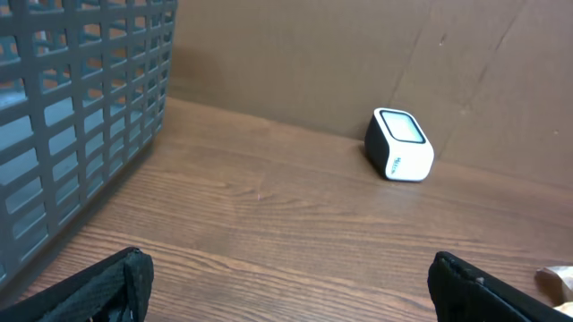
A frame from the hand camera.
Relative to the gripper, the grey slatted basket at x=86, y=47 is on the left.
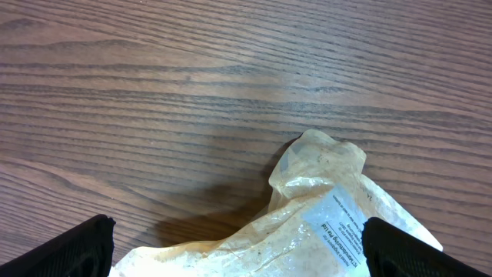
Relative to the gripper, the plastic bag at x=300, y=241 is on the right.
